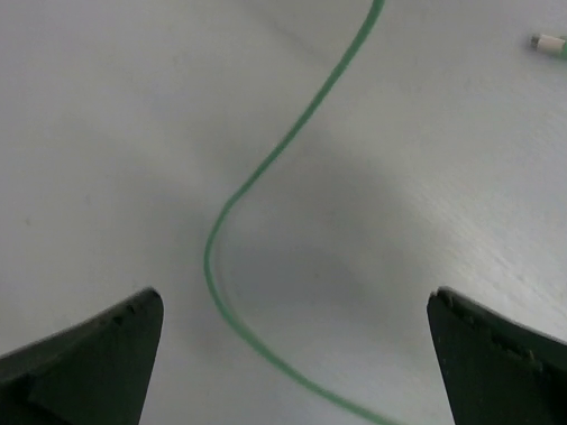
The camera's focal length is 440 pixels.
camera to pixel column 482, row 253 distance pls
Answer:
The camera is separated from pixel column 482, row 253 by 22.9 cm.
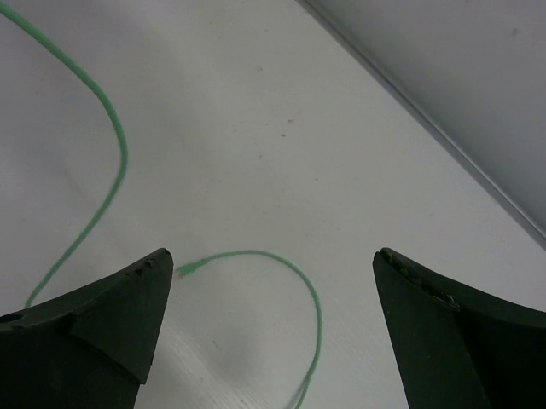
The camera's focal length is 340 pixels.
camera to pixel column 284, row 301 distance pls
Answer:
The camera is separated from pixel column 284, row 301 by 32.9 cm.
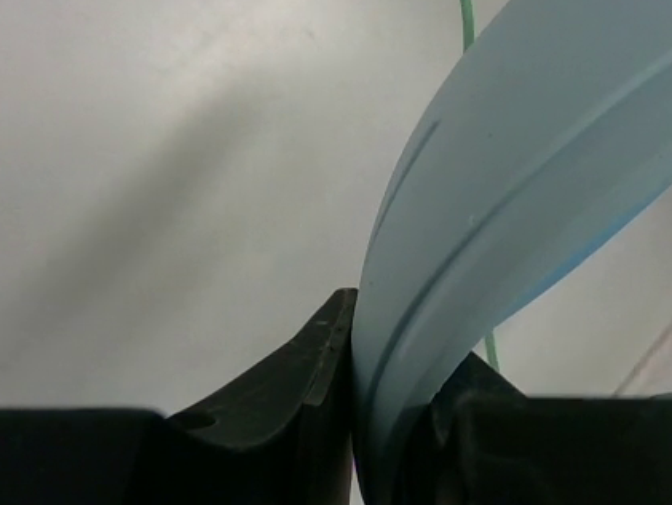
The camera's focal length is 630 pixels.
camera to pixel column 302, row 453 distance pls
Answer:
The camera is separated from pixel column 302, row 453 by 7.5 cm.
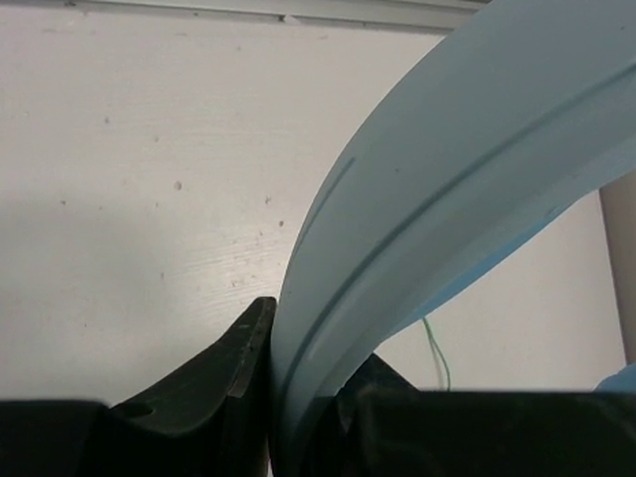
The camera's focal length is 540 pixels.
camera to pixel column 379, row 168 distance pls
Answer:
The camera is separated from pixel column 379, row 168 by 8.2 cm.
